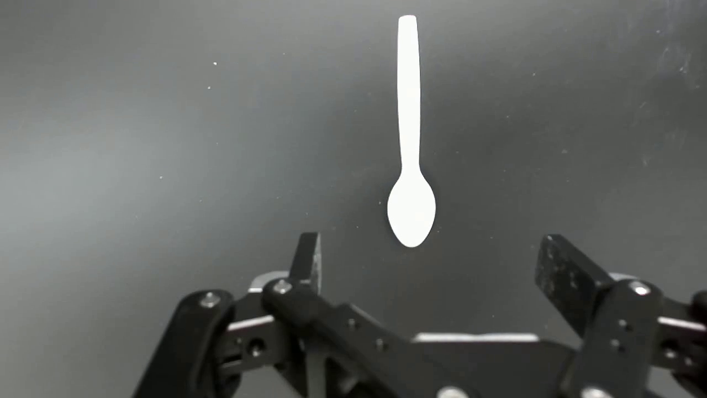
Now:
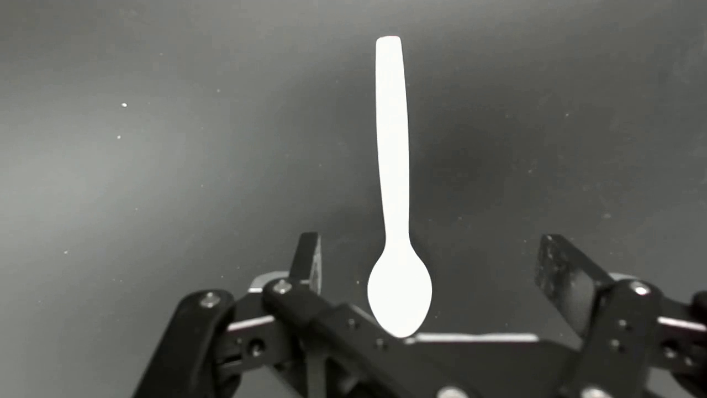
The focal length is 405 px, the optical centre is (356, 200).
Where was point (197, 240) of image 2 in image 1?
[260, 169]
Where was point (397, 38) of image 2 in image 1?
[414, 18]
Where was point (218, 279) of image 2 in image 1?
[274, 200]
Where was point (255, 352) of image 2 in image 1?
on the gripper
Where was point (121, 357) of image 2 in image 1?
[195, 264]
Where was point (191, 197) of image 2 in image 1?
[258, 134]
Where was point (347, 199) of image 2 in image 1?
[374, 137]
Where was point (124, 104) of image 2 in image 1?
[214, 63]
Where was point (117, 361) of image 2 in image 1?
[191, 268]
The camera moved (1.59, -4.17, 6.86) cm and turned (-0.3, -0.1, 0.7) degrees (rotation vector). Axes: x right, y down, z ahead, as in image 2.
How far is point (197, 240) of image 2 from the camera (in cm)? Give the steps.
Match in image 1: (260, 169)
Lens distortion: small
Corrected for the turn = (260, 169) rotated by (0.3, 0.1, -0.7) degrees = (260, 168)
Shift in y = 168 - 240 = -72 px
Pixels from centre = 168 - 200 = -32 px
Depth = (focal length × move down - pixels from centre × move ahead) / shift = (405 × (-4.17) - (-32) × 6.86) / (-72) = (-1688.85 - (-219.52)) / (-72) = -1469.33 / (-72) = 20.4 cm
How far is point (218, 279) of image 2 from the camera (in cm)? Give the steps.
Match in image 1: (274, 200)
Lens distortion: small
Corrected for the turn = (274, 200) rotated by (0.3, 0.1, -0.7) degrees = (275, 199)
Shift in y = 199 - 279 = -80 px
Pixels from centre = 199 - 200 = -1 px
Depth = (focal length × move down - pixels from centre × move ahead) / shift = (405 × (-4.17) - (-1) × 6.86) / (-80) = (-1688.85 - (-6.86)) / (-80) = -1681.99 / (-80) = 21.0 cm
